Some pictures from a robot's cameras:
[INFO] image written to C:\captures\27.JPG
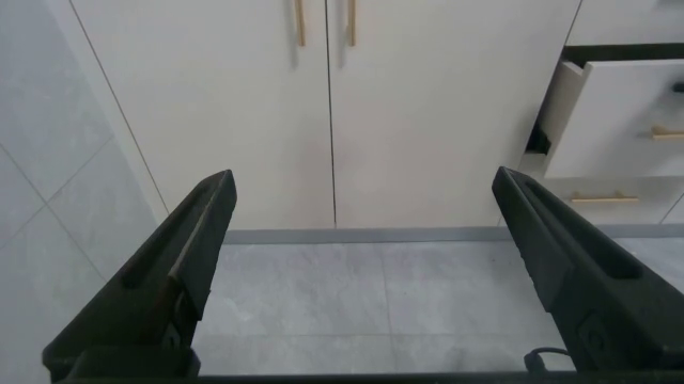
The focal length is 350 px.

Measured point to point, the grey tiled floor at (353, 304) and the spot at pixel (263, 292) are 0.240 m apart.
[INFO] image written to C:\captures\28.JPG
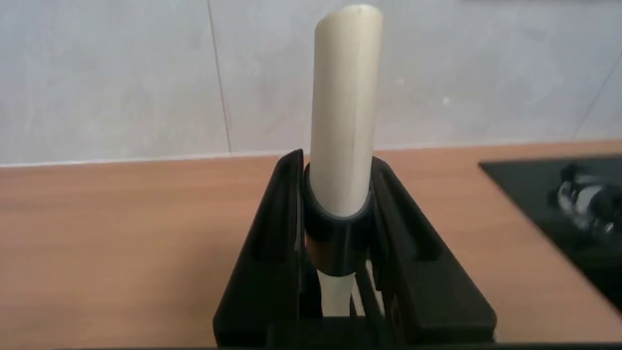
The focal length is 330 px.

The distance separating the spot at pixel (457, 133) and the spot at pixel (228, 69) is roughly 0.535 m.
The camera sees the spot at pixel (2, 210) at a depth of 0.507 m.
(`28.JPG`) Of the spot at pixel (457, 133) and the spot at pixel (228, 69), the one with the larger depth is the spot at pixel (457, 133).
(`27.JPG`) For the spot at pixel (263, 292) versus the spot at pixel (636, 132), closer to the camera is the spot at pixel (636, 132).
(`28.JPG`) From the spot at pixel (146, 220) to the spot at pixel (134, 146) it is 0.240 m.
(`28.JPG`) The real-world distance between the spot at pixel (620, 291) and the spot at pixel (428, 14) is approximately 0.531 m.
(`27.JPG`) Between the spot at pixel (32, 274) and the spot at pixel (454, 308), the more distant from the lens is the spot at pixel (454, 308).
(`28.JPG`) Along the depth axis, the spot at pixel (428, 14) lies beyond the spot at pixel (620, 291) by 0.159 m.
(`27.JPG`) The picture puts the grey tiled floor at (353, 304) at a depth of 0.895 m.
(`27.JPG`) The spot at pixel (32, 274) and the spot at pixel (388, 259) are 0.767 m apart.
